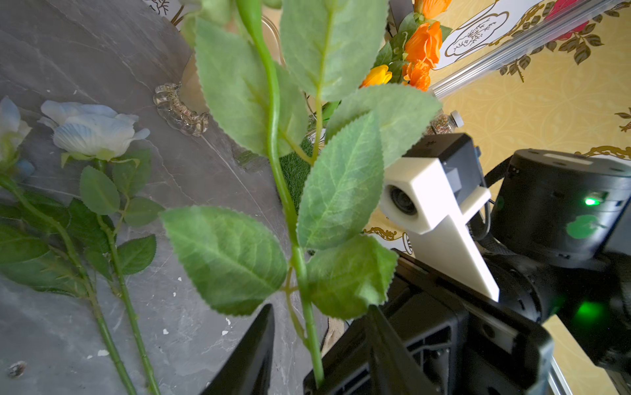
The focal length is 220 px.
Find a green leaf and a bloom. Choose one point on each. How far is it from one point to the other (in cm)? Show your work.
Green leaf: pixel (220, 264), depth: about 7.8 cm
Bloom: pixel (95, 132), depth: about 22.1 cm
Offset across the image: about 20.5 cm
Depth offset = 22.1 - 7.8 = 14.3 cm
Distance = sqrt(offset across the image^2 + depth offset^2) = sqrt(20.5^2 + 14.3^2) = 25.0 cm
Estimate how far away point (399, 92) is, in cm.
9.3
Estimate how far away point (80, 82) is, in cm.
27.4
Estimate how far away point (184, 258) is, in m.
0.072
